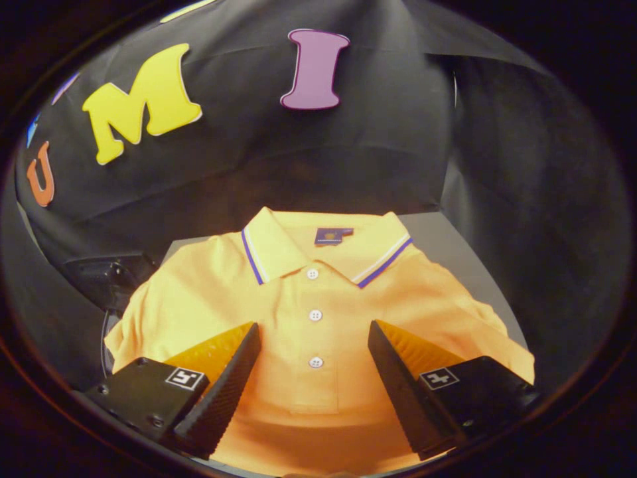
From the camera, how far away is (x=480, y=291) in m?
0.149

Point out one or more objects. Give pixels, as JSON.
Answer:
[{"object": "folded yellow polo shirt", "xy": [312, 312]}]

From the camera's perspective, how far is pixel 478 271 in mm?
164

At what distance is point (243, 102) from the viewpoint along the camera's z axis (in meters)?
0.377

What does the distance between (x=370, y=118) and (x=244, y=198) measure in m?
0.434

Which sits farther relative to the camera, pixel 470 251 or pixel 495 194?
pixel 495 194

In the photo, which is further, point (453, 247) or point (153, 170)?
point (153, 170)

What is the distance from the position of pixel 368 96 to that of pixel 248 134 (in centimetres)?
32.2

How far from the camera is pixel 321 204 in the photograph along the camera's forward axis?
25.89 inches

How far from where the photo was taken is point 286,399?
3.47 inches

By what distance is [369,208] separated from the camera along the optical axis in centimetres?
65.8

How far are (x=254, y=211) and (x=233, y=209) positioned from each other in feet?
0.214

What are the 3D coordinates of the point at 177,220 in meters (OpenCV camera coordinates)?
(-0.450, -0.071, 0.573)

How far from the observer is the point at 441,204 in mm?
510

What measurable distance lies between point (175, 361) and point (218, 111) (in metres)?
0.543

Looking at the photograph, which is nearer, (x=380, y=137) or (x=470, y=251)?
(x=470, y=251)

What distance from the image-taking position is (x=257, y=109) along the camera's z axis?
15.88 inches

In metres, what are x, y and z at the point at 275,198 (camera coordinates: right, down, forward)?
(-0.127, -0.137, 0.620)
